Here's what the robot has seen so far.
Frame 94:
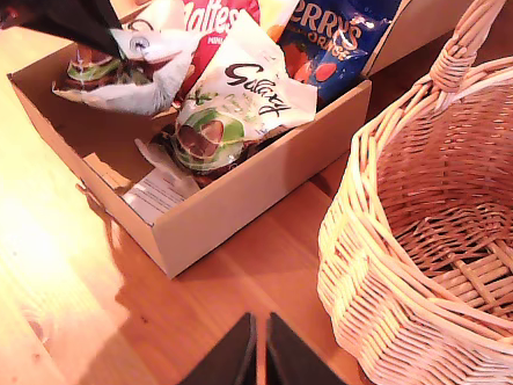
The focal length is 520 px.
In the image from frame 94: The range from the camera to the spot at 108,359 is 33.9 cm.
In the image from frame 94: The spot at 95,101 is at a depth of 39.0 cm.
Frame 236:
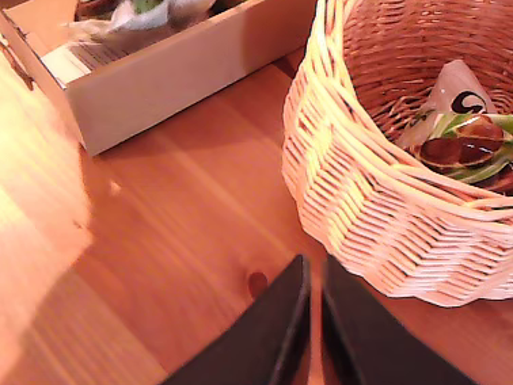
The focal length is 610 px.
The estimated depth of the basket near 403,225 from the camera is 26.5 cm.
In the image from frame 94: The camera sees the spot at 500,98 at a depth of 32.8 cm.
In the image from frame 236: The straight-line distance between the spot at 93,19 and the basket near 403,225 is 24.0 cm.
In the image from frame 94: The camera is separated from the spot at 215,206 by 35.2 cm.
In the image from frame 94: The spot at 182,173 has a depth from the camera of 41.1 cm.
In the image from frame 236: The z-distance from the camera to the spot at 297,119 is 29.7 cm.
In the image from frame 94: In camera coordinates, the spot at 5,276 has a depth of 38.1 cm.
